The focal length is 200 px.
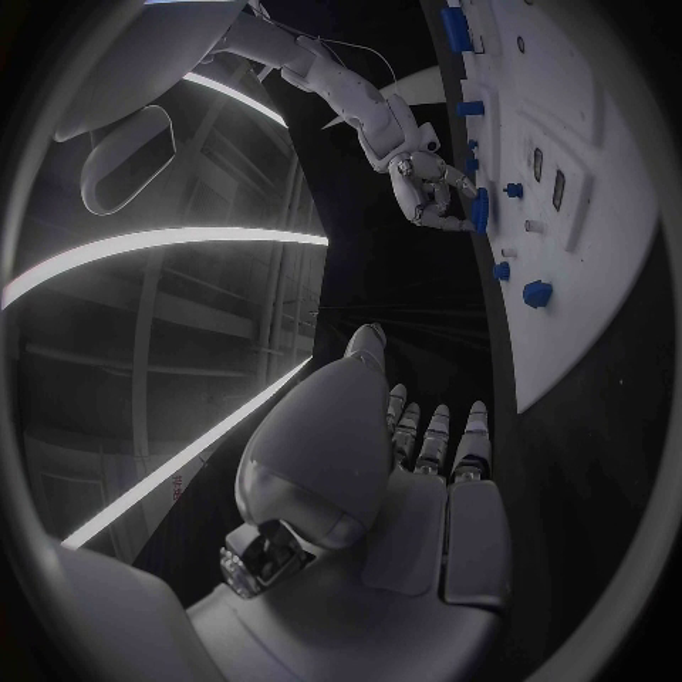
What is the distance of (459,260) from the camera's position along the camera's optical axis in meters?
1.050

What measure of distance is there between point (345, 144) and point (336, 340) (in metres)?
1.127

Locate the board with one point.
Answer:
(583, 242)

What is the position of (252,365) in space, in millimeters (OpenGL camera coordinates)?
(-1234, -252, -2452)

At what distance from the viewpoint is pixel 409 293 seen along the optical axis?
3.797ft

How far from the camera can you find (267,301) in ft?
7.220

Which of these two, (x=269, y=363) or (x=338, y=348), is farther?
(x=269, y=363)

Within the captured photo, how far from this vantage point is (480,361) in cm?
77.6

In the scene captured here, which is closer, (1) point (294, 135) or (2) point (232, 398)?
(1) point (294, 135)

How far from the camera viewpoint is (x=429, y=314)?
1035 mm

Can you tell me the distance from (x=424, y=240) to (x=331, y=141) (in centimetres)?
87.6

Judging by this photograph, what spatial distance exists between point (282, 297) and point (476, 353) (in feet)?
6.988

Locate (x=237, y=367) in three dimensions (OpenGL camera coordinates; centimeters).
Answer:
(-136.9, -25.7, -230.1)

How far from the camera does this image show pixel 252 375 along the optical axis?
234.2 cm

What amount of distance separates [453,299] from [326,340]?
34.21 inches

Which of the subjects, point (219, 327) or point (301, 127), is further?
point (219, 327)

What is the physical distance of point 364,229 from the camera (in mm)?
1552

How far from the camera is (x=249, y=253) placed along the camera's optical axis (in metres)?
2.328
